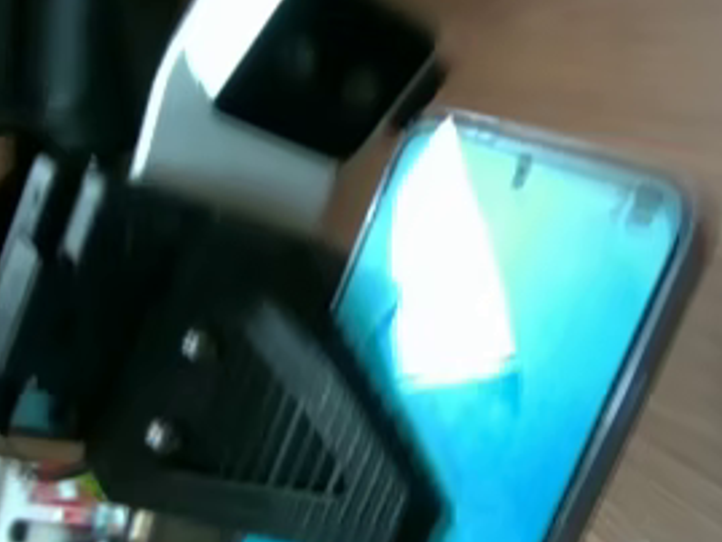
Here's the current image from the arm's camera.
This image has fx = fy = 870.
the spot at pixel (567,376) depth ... 0.142 metres
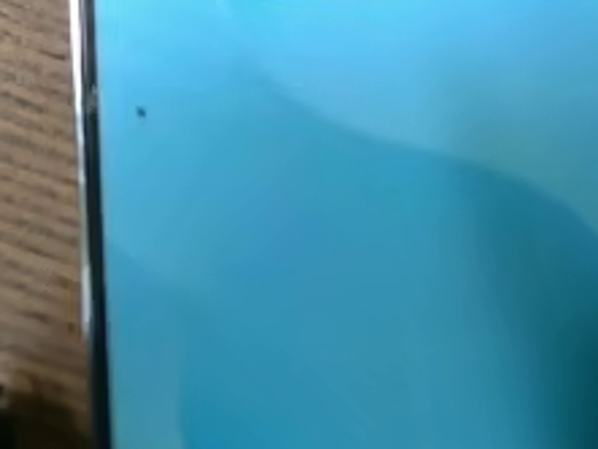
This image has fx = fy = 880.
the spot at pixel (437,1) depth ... 0.085 metres
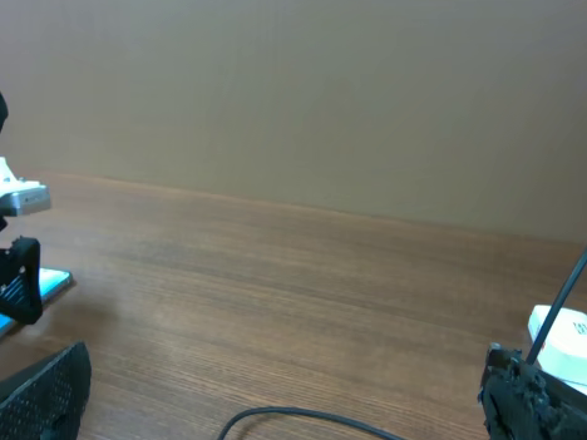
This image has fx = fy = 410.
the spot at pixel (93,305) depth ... 0.403 metres
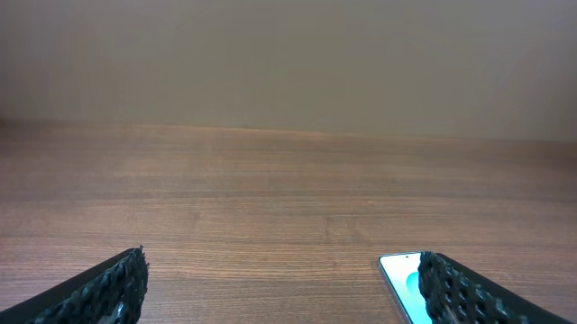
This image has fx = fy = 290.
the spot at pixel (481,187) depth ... 0.474 metres
